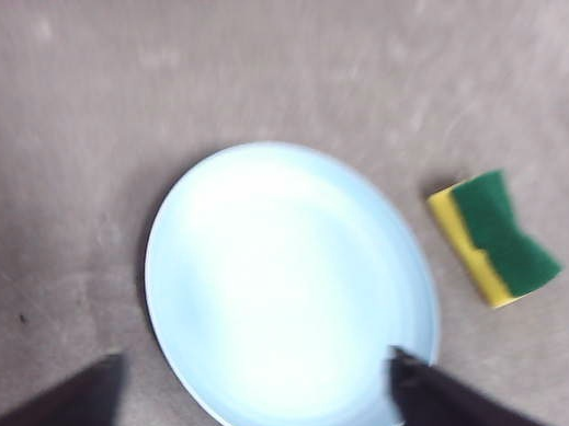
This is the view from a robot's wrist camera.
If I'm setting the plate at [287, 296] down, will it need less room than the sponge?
no
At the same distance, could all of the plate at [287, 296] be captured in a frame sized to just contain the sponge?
no
